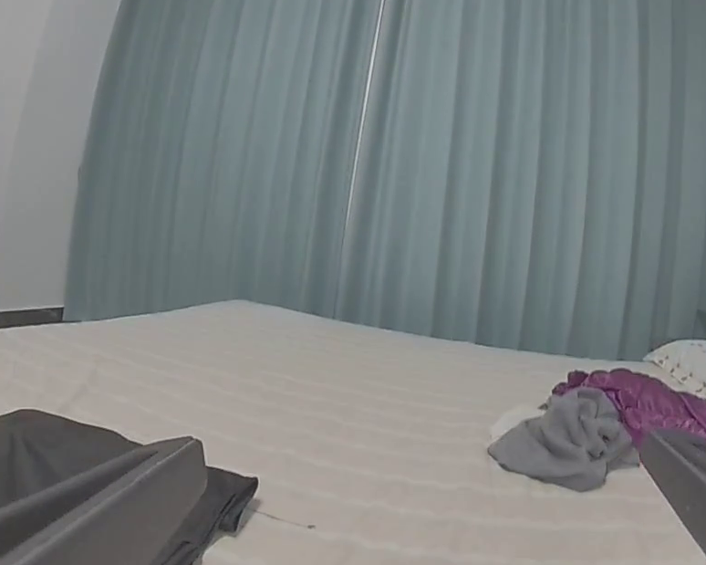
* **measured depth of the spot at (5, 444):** 467mm
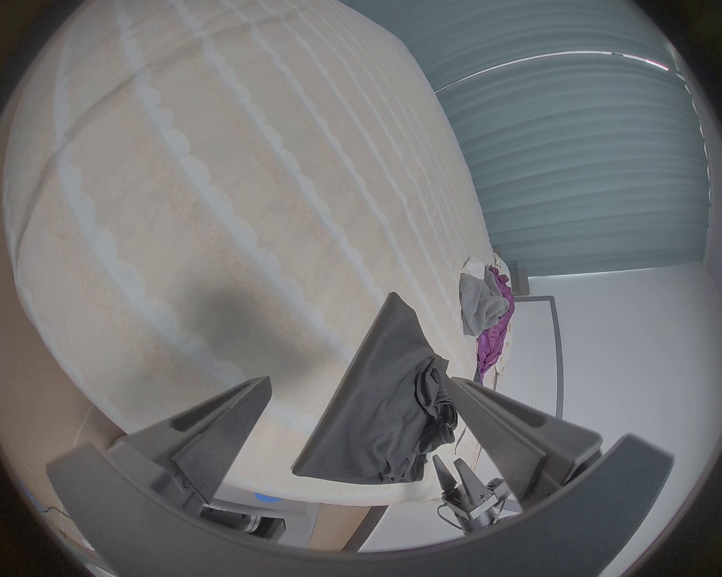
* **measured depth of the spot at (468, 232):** 633mm
